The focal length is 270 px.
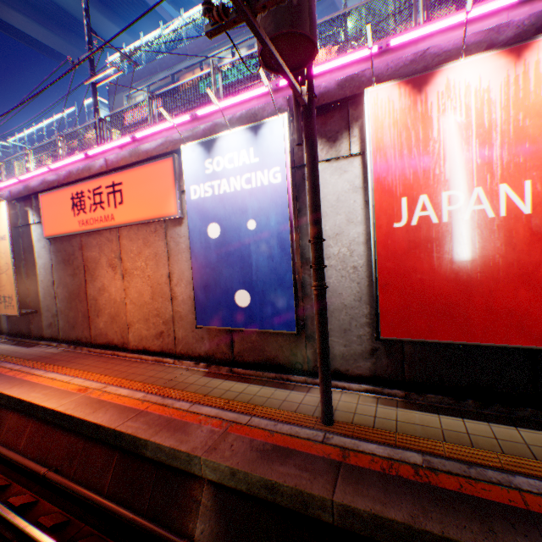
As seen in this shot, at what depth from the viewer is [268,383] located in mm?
6305

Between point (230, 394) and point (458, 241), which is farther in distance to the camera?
point (230, 394)

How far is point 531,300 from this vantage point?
3.95 m

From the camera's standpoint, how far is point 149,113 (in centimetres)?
852

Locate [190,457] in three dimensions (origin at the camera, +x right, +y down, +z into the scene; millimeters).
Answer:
(-1248, 2912, 4227)

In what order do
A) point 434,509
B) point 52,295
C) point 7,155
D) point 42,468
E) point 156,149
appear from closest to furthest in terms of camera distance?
1. point 434,509
2. point 42,468
3. point 156,149
4. point 52,295
5. point 7,155

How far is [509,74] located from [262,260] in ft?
15.7

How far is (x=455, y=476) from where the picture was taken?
345 centimetres

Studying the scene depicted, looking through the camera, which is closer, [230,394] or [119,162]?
[230,394]

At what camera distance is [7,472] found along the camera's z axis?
19.6ft

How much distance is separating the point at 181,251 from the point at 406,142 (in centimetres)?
587

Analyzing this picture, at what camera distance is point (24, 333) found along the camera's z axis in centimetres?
1177

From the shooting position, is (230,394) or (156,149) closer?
(230,394)

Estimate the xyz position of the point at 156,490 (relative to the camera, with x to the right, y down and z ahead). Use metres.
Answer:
(-1.89, 3.61, 4.45)

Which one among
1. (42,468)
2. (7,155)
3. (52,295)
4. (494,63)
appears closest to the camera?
(494,63)

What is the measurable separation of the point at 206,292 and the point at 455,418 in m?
5.41

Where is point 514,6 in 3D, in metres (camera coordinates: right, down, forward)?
(4.05, -4.40, 4.51)

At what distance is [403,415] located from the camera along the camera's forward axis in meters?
4.75

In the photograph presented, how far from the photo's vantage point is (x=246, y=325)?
6.07 meters

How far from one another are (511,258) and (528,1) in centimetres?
430

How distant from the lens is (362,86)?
16.8ft

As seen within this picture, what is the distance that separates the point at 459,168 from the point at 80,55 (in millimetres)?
48755

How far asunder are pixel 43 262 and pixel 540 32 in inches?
587
